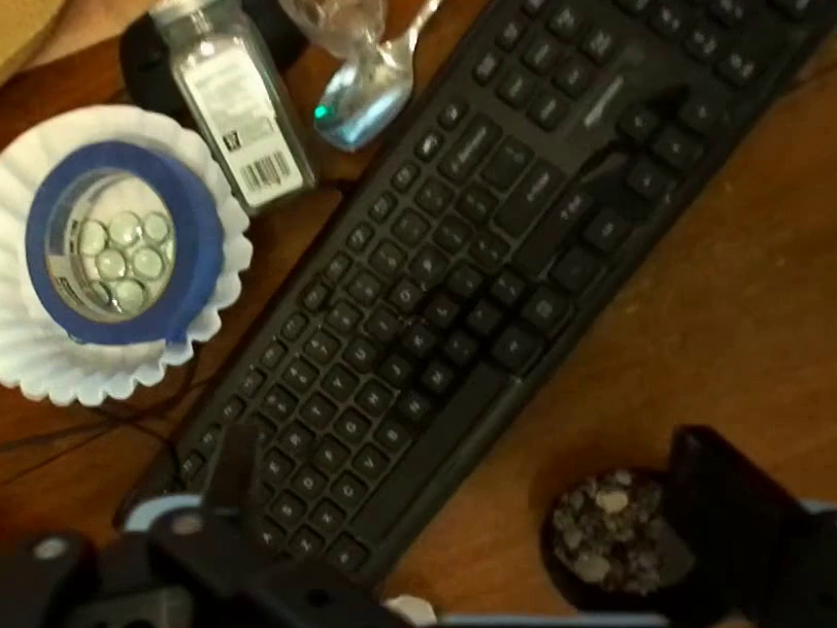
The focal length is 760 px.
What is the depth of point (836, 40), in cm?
35.1
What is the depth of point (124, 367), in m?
0.401
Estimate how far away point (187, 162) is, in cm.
39.8
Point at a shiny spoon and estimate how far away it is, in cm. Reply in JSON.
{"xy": [366, 96], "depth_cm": 37.4}
